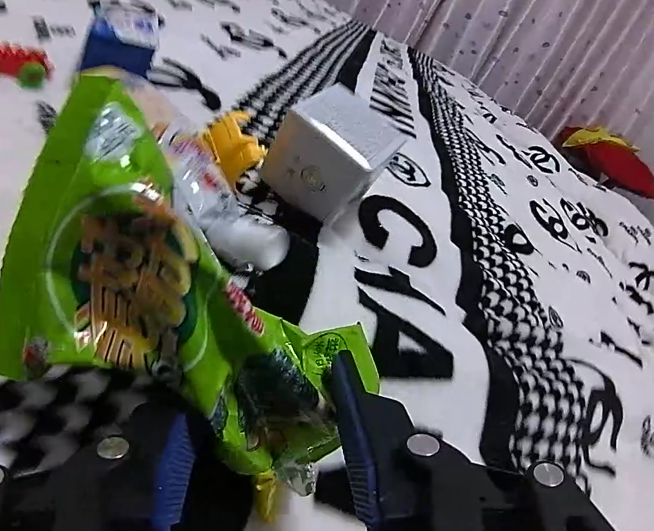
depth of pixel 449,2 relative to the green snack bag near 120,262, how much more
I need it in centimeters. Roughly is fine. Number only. 169
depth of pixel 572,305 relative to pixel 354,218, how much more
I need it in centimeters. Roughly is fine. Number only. 11
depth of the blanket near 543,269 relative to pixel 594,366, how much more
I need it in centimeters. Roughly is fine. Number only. 14
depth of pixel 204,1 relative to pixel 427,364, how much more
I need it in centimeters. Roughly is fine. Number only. 38
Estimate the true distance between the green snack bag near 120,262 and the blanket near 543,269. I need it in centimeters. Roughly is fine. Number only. 46
